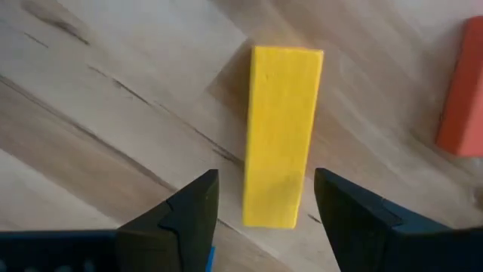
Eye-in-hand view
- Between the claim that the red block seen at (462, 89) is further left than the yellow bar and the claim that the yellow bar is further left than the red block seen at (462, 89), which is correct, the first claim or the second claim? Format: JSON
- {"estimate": "the second claim"}
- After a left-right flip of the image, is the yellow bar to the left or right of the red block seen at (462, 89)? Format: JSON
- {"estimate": "right"}
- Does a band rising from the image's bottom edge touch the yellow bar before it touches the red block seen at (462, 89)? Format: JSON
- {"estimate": "yes"}
